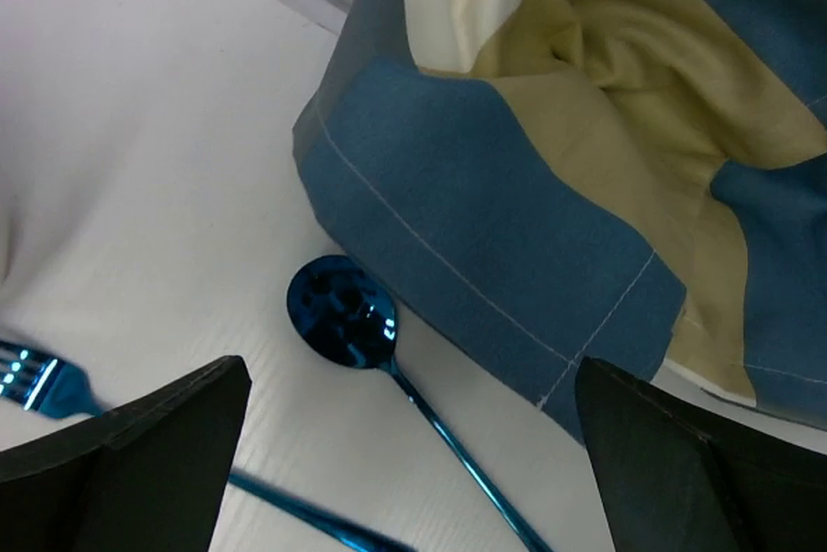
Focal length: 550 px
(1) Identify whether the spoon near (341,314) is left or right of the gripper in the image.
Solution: left
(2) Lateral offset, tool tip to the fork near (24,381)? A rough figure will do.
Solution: left: 16 centimeters
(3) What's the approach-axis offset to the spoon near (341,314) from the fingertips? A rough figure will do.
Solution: 7 centimeters
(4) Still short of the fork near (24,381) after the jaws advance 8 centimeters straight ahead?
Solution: no
